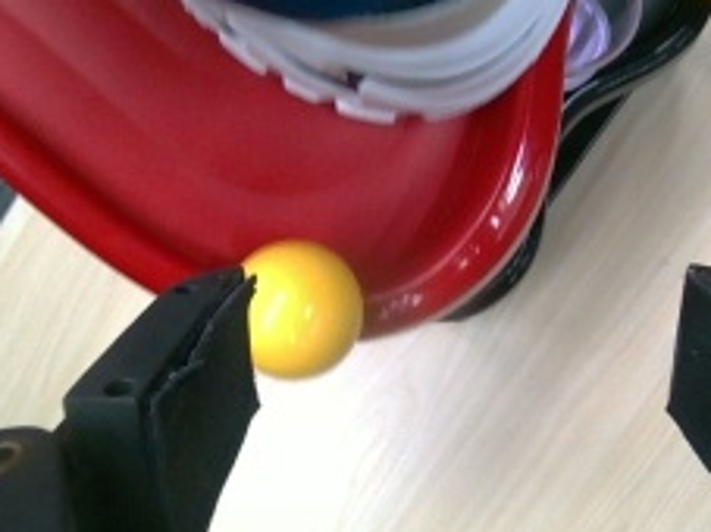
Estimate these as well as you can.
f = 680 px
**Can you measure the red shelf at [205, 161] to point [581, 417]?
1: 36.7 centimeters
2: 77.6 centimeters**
1: 36.7 centimeters

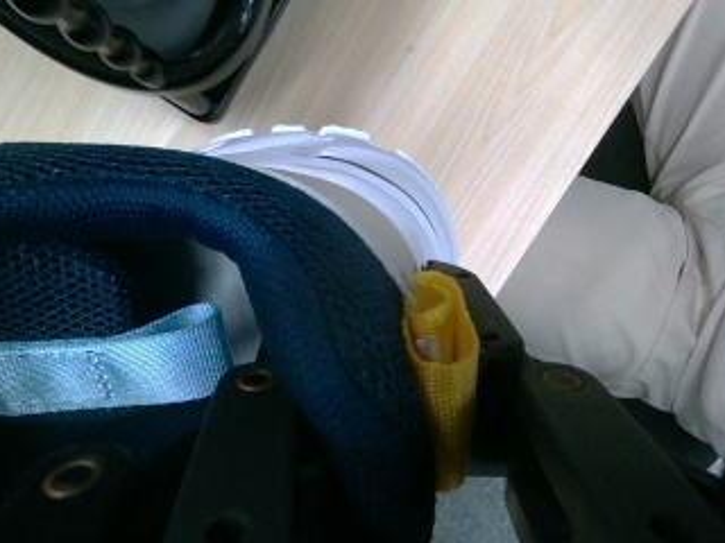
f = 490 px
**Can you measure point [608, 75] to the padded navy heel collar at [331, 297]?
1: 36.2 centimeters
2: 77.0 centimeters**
1: 36.2 centimeters

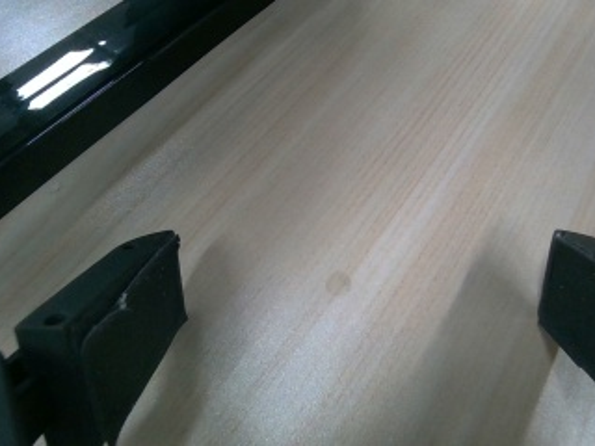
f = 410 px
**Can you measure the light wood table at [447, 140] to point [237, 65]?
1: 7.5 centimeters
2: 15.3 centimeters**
1: 7.5 centimeters

